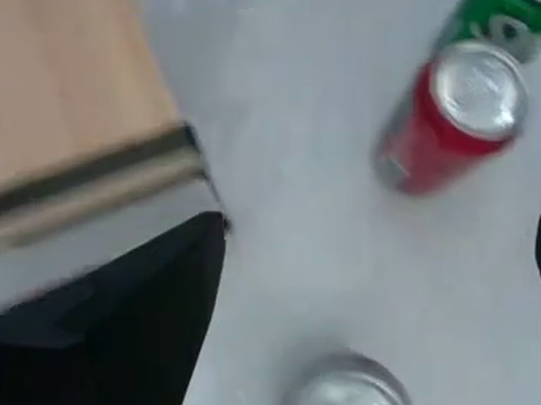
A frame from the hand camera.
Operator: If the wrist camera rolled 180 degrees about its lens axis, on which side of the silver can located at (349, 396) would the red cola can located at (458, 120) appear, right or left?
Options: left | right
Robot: left
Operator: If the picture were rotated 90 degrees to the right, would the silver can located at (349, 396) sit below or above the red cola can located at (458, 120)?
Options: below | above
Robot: above
